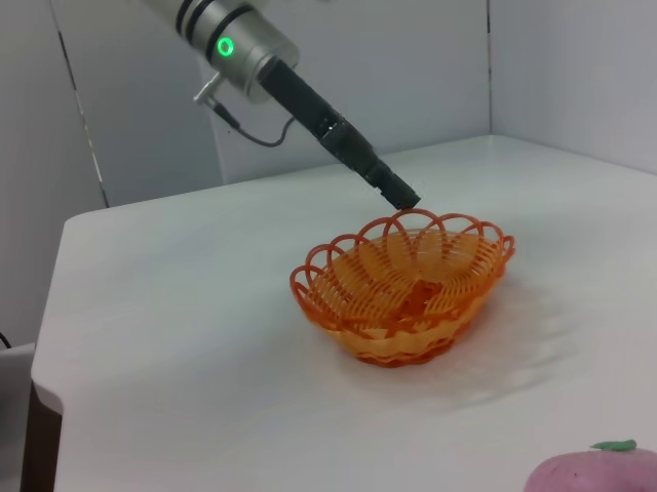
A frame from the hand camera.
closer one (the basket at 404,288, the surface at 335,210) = The basket at 404,288.
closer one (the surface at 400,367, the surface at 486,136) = The surface at 400,367.
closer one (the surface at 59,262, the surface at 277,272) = The surface at 277,272.
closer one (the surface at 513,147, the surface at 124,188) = The surface at 513,147.
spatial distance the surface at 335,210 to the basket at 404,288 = 0.26 m.
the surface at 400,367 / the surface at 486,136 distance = 0.61 m.
